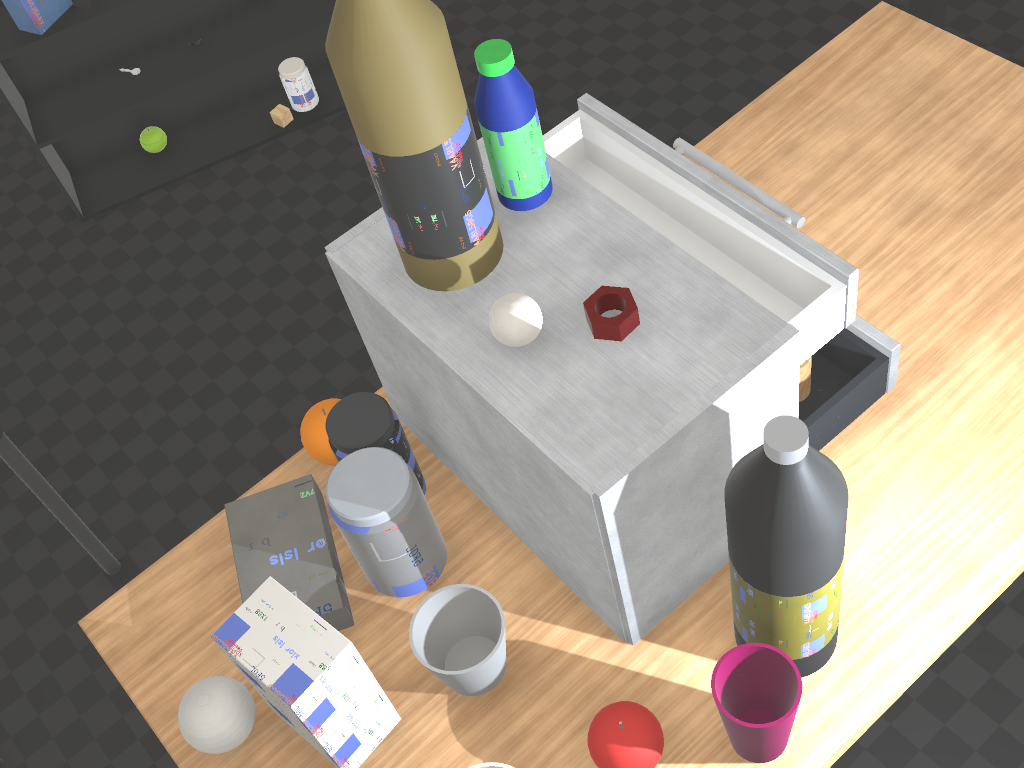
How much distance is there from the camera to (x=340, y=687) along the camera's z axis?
996 millimetres

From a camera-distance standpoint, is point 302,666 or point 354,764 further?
point 354,764

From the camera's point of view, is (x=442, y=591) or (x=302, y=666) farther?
(x=442, y=591)

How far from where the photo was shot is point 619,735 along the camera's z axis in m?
1.002

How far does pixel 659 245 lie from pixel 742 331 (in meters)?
0.115

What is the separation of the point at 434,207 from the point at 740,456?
1.051 feet

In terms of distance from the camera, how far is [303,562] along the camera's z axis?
46.09 inches

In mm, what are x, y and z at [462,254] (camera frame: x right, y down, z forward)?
(-40, -106, 1019)

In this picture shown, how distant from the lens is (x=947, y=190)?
1.355 meters

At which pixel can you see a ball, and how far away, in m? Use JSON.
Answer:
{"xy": [515, 319], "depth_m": 0.969}

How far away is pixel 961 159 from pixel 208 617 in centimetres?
93.5

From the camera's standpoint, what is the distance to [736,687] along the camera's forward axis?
1.016 meters

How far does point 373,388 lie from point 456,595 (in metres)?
1.340

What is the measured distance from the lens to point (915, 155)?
4.572ft

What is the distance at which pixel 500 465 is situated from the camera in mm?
1071

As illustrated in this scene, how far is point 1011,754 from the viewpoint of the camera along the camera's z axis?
1.800m

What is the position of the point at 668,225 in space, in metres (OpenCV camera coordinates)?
(0.145, -0.147, 1.157)

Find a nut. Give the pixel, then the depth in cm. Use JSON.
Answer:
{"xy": [607, 303], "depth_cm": 100.0}

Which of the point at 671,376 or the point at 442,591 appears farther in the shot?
the point at 442,591
